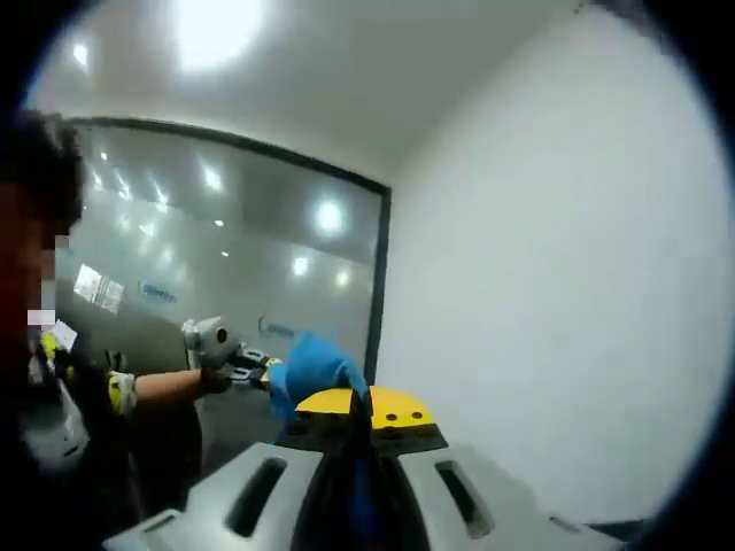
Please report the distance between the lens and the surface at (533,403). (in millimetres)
Around 417 millimeters.
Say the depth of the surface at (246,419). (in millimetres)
Somewhere near 842 millimeters.
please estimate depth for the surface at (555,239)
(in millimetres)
479 millimeters.
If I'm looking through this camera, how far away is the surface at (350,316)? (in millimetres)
The depth is 1208 millimeters.
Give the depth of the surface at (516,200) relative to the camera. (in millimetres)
Roughly 621 millimeters.
